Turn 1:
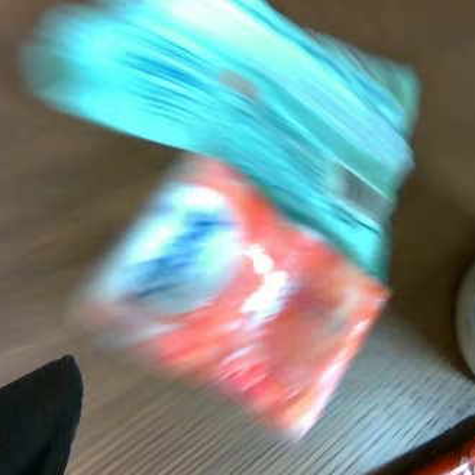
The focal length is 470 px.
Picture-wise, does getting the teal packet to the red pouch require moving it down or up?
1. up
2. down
2
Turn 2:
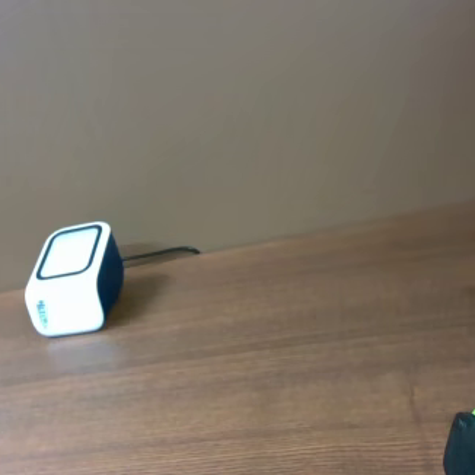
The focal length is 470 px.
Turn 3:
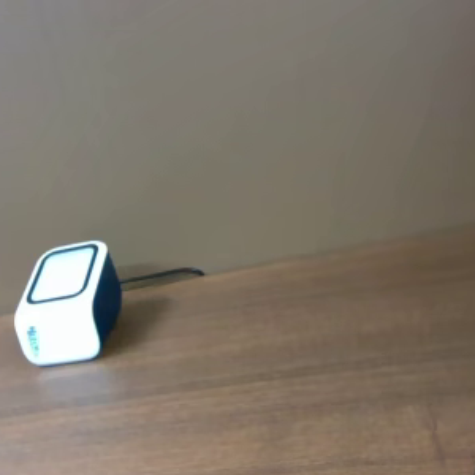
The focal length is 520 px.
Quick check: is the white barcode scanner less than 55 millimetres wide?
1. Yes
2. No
2
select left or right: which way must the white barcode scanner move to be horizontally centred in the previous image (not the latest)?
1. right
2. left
1
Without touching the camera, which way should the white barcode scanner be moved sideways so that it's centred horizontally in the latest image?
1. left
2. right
2
